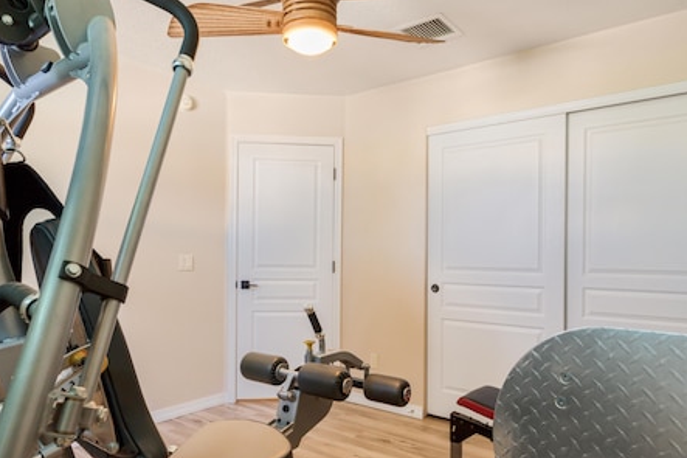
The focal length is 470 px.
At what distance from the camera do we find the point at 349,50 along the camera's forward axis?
3119mm

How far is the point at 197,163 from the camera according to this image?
11.8ft

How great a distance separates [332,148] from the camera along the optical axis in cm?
390

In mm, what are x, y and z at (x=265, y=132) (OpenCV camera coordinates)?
(-633, -773, 3833)

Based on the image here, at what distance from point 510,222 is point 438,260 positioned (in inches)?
22.5

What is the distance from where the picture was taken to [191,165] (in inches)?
140

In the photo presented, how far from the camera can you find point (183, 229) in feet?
11.4

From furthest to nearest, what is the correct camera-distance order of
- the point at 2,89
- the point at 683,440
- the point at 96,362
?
the point at 2,89 > the point at 96,362 > the point at 683,440

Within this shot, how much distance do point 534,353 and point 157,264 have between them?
3.18 m

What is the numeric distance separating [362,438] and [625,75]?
2.67 metres

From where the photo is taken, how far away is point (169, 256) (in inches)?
133

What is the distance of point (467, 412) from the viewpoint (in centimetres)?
241

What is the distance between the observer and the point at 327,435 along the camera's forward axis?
2.93 m

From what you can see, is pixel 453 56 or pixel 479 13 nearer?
pixel 479 13

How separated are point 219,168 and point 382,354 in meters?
1.95

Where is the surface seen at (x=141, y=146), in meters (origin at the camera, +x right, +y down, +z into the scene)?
(-1.41, -0.57, 3.26)

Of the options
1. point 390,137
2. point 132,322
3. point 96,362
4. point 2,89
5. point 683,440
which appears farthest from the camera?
point 390,137

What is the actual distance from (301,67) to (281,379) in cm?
254

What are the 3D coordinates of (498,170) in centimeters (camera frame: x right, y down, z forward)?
(104, -39, 320)

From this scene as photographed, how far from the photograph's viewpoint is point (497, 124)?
3.21m

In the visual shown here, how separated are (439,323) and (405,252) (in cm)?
59

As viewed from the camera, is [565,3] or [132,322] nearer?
[565,3]

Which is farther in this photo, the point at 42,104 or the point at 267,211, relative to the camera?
the point at 267,211
